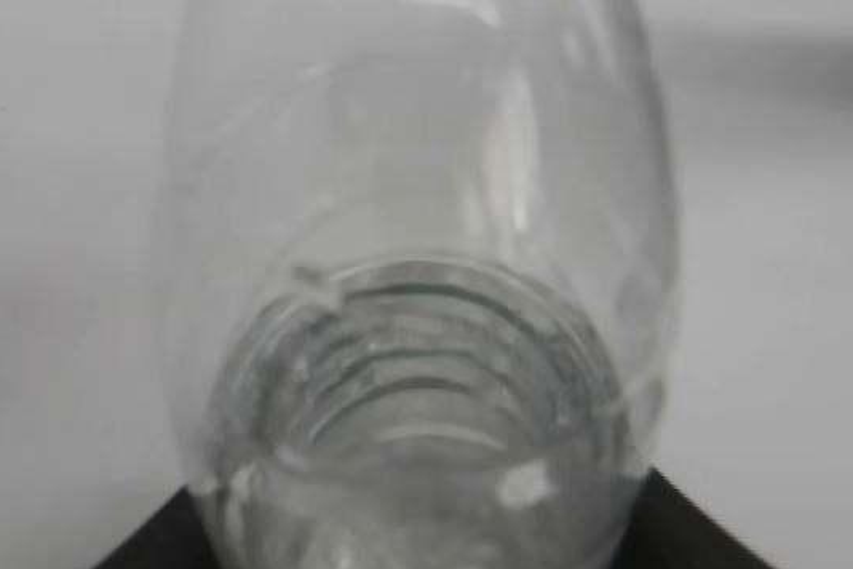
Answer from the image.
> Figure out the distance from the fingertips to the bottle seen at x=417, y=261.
approx 0.132 metres
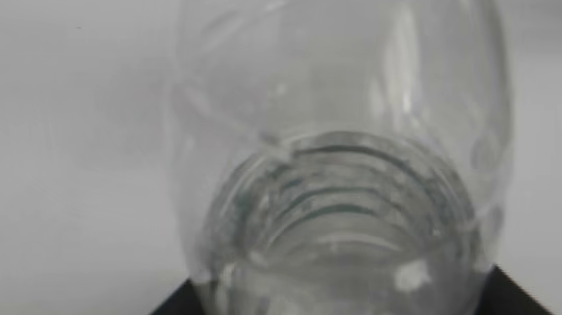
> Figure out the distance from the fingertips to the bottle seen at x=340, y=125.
approx 0.139 metres
